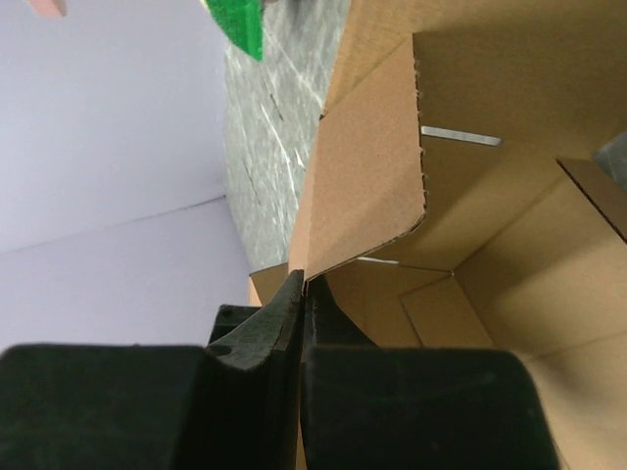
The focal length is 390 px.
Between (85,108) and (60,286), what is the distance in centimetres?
41.6

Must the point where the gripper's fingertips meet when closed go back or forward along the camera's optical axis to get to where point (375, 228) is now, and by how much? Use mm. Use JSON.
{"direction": "back", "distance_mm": 59}

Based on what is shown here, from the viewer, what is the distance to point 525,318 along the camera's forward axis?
7.20 inches

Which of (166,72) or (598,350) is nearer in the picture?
(598,350)

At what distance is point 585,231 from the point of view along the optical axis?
149 mm

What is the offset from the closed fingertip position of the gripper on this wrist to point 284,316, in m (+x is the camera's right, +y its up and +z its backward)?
(-0.004, -0.003, 0.052)

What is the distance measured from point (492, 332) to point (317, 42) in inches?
10.02

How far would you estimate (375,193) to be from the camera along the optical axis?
9.3 centimetres

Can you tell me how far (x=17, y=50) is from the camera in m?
0.499

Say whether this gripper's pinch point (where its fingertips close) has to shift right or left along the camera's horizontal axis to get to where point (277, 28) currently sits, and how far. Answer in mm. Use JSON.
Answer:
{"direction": "left", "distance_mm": 38}

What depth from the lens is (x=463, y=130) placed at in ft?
0.438

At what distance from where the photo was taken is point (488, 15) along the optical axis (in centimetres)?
9.8

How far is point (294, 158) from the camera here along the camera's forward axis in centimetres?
43.4

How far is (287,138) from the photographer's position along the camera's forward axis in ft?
1.436

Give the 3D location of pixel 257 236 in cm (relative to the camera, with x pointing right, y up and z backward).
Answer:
(-12.0, -0.7, -72.6)

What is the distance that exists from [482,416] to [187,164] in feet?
2.870

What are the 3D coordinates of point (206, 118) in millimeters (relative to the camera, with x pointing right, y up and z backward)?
(-222, 220, -742)

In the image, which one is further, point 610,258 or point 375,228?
point 610,258

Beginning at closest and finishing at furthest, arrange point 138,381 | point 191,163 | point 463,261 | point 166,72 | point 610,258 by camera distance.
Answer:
point 138,381, point 610,258, point 463,261, point 166,72, point 191,163

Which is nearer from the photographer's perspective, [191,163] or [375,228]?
[375,228]

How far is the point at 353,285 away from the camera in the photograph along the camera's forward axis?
8.05 inches

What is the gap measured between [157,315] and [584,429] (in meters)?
0.819

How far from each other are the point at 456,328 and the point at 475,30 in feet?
0.509

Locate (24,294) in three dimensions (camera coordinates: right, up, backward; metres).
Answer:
(-0.618, -0.128, -0.795)

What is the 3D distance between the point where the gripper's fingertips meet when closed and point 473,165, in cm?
7.9

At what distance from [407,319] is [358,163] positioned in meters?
0.127

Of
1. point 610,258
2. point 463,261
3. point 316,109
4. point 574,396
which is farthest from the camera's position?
point 316,109
